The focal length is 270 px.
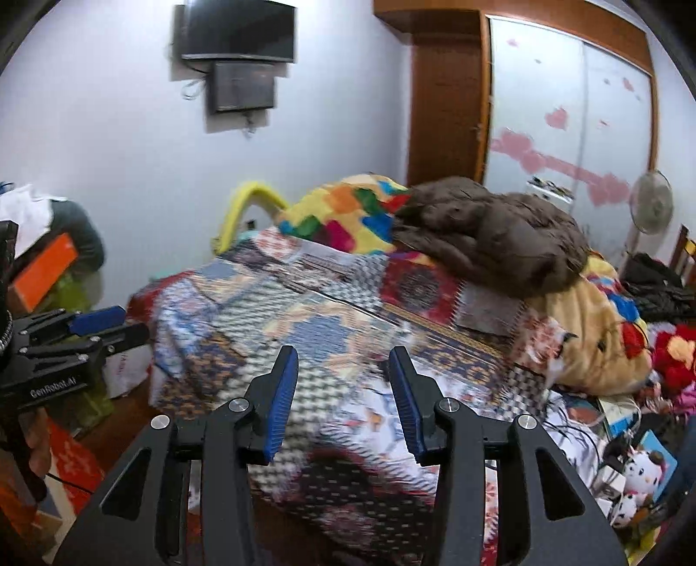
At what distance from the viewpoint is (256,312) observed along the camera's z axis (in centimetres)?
58.6

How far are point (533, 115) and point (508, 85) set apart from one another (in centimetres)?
29.1

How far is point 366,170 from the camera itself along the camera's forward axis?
2327 millimetres

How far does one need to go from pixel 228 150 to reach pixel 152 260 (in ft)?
2.285

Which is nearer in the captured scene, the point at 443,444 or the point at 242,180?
the point at 443,444

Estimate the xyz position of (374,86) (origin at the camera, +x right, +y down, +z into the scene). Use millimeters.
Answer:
(317, -1830, 1929)

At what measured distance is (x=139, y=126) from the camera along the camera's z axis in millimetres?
779

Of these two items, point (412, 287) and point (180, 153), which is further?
point (180, 153)

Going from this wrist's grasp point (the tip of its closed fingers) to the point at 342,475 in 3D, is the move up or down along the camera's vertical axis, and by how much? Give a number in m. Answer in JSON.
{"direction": "down", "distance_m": 0.235}

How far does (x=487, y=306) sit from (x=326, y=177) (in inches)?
67.72

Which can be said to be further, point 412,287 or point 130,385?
point 130,385

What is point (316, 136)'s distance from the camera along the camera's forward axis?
168.4cm

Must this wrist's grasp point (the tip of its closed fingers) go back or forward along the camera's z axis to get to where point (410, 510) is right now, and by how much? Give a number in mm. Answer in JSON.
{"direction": "forward", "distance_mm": 131}

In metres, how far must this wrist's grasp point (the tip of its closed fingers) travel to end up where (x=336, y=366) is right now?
0.346

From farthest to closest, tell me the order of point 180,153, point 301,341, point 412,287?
point 180,153, point 412,287, point 301,341

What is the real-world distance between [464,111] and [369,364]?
2757 mm

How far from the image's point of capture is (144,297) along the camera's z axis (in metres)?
0.573

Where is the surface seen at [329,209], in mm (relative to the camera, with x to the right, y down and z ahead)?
(-37, -279, 923)

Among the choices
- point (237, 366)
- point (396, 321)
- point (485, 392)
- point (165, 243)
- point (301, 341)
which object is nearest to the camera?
point (485, 392)

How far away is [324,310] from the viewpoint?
1.932 feet

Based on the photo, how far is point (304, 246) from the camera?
90.1 centimetres

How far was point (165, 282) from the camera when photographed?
23.57 inches

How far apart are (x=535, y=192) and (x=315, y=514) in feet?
6.430

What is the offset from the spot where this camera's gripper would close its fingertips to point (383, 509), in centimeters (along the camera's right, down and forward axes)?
(6.1, 27.1, 14.7)

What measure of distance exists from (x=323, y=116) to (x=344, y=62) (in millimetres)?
547

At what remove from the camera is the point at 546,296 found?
51.5 cm

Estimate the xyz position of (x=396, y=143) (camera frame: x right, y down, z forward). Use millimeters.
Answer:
(635, -1603, 2616)
